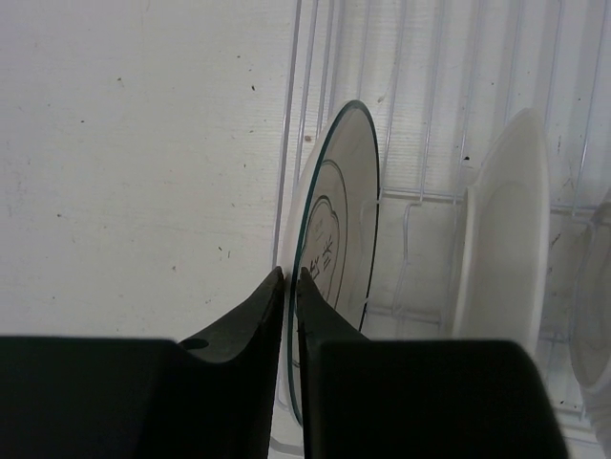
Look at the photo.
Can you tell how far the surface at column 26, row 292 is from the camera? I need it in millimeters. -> Roughly 421 millimeters from the viewpoint.
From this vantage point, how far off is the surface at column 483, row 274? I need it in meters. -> It's about 0.170 meters away.
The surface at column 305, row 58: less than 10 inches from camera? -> No.
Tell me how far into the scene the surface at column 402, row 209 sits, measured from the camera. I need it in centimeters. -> That's 34.1 centimeters.
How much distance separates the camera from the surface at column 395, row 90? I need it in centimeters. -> Roughly 33.5 centimeters from the viewpoint.
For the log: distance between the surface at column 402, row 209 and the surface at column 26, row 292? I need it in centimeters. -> Straight line: 42.3 centimeters.
